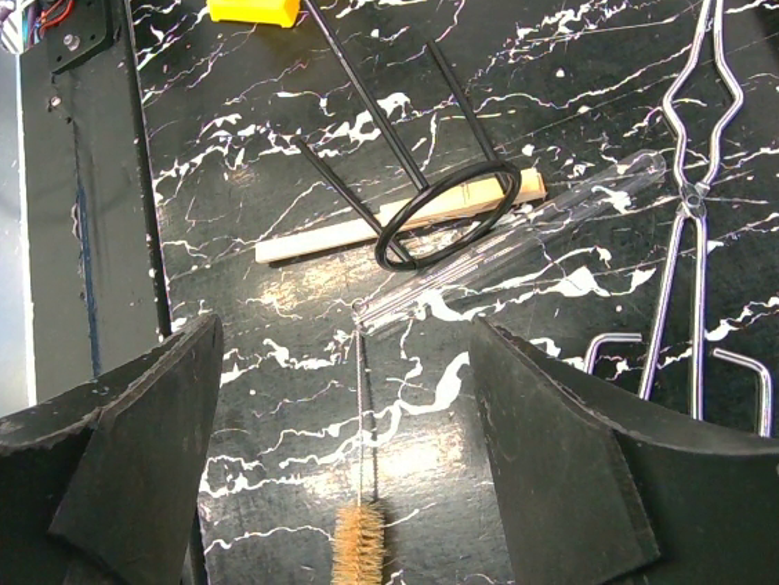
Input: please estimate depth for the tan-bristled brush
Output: Looks like 10.7 inches.
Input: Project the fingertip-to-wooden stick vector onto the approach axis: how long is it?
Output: Around 5.2 inches forward.
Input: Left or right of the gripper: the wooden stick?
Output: The answer is right.
